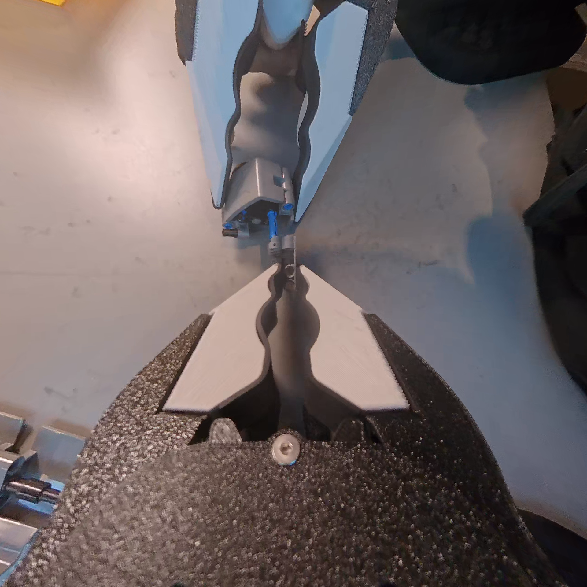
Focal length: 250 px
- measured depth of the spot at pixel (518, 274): 18.0 cm
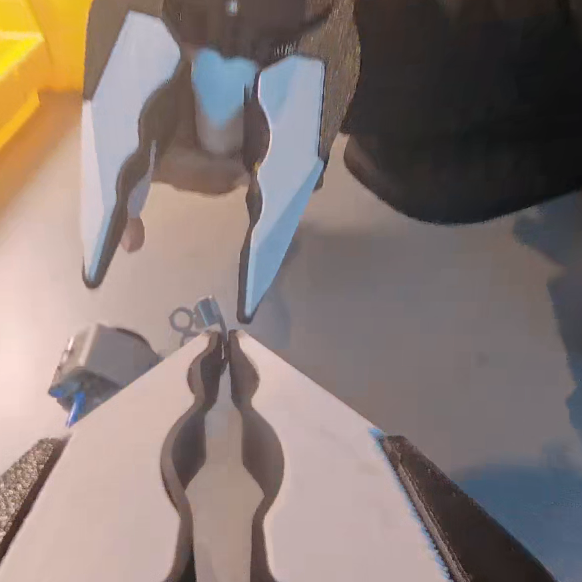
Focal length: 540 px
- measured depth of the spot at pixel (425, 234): 35.6 cm
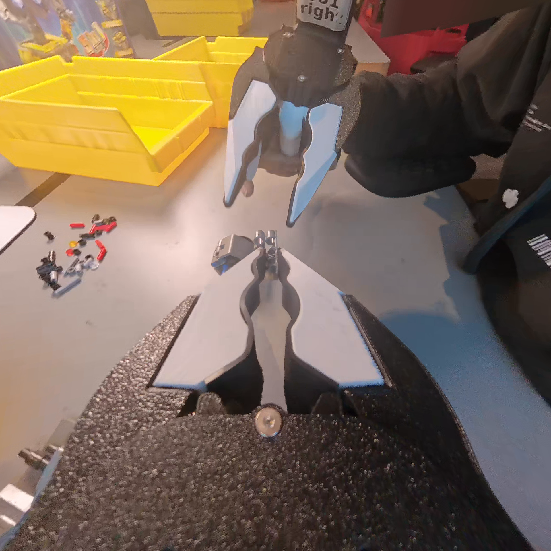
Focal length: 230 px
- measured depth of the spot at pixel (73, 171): 35.7 cm
